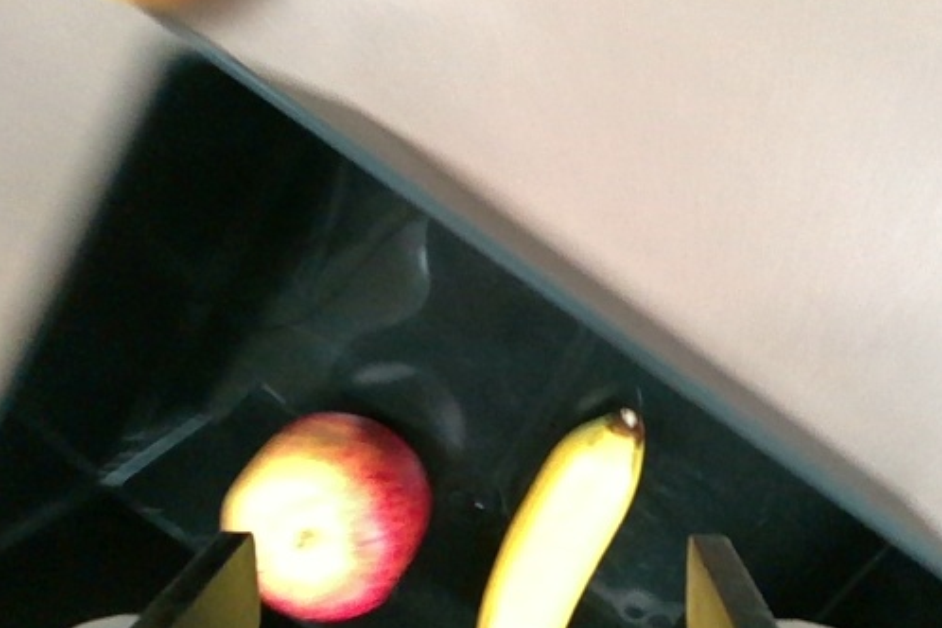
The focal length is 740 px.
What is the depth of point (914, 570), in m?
0.275
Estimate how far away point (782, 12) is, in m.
0.260
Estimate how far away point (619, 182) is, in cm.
28.2
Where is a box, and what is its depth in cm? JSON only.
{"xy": [286, 271], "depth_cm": 31.0}
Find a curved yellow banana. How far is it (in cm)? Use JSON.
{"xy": [551, 594], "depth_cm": 27.5}
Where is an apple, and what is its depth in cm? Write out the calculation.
Position in the image: (328, 515)
Edges: (268, 605), (385, 428)
Span in the image = sqrt((385 - 268)**2 + (605 - 428)**2) = 212 px
Real span ~ 7.6 cm
Distance from the camera = focal length * real span / span in the image = 740 * 7.6 / 212 = 26.5 cm
